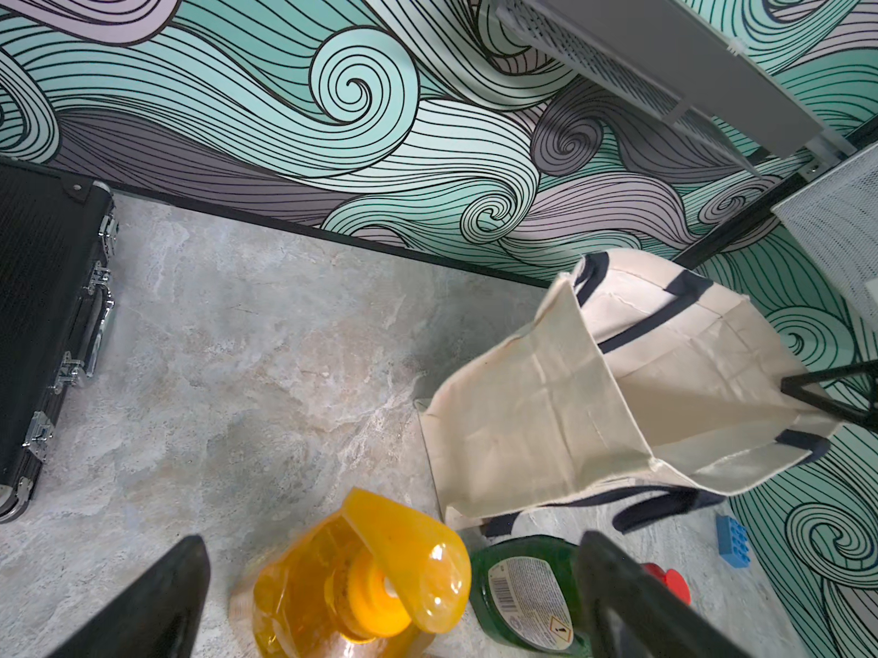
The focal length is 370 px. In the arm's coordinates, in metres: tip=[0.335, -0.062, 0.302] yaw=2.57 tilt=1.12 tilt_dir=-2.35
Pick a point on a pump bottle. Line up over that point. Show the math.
Pump bottle: pixel (356, 582)
Where the gripper would land: (301, 576)
Offset right in the picture ≈ 0.017 m
Offset up in the picture ≈ -0.004 m
Picture right, in the arm's axes = (cos(yaw), sin(yaw)) = (cos(2.57), sin(2.57)) = (-0.841, 0.541)
Picture up, in the arm's axes = (-sin(yaw), cos(yaw)) = (-0.541, -0.841)
Move = offset right × picture right + offset up × picture up = 0.017 × (-0.841, 0.541) + (-0.004) × (-0.541, -0.841) = (-0.012, 0.013) m
New position = tip + move = (0.335, -0.062) + (-0.012, 0.013) = (0.323, -0.049) m
Distance to move = √((-0.012)² + 0.013²) = 0.018 m
Lined up before the move (within 0.02 m)? 0.018 < 0.02, so yes
